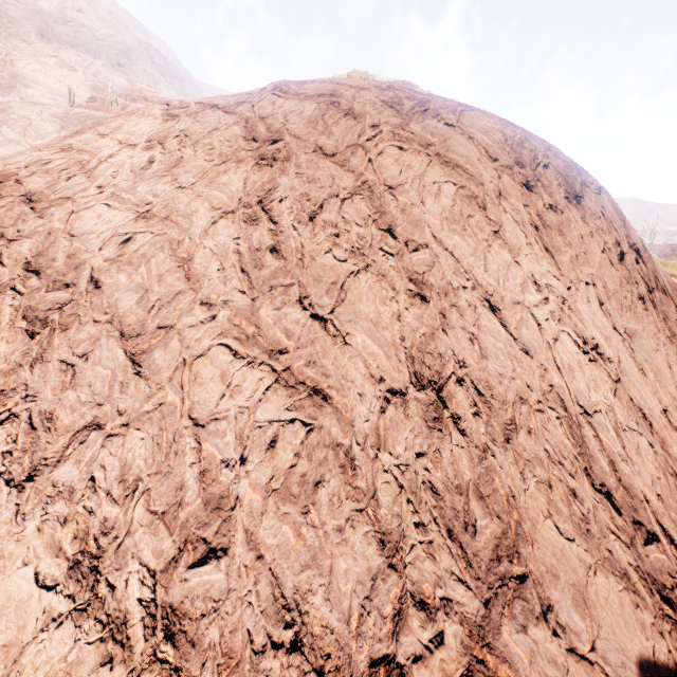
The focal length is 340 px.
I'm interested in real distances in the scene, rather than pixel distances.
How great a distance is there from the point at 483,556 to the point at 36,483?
3.72m

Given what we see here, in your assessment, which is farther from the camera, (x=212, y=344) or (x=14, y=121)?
(x=14, y=121)

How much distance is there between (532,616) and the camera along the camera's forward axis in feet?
9.01

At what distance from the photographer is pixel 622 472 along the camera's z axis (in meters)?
3.72

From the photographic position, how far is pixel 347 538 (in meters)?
2.79

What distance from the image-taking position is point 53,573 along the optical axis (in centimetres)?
238

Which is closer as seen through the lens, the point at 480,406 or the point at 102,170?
the point at 480,406

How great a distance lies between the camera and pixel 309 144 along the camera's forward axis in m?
5.88

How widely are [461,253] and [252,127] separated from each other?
15.4ft

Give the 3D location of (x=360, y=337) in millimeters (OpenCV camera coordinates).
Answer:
(247, -6, 3857)

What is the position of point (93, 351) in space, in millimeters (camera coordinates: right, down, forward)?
(-2505, 135, 3463)

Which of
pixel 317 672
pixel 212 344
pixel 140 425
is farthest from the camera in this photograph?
pixel 212 344

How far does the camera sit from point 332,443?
3.20 m

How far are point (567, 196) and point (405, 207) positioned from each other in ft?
9.27

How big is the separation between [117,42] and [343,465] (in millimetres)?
107731

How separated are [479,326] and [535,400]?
1042 millimetres

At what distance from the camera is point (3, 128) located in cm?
3850

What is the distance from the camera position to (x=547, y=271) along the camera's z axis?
484 cm

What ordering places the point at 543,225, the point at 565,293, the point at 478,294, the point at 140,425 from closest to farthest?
the point at 140,425, the point at 478,294, the point at 565,293, the point at 543,225

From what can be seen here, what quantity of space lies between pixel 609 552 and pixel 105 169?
8.53 metres

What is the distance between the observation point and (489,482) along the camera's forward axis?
325cm

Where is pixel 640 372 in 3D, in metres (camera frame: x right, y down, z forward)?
(4.15, 0.47, 4.65)

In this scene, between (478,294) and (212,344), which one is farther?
(478,294)
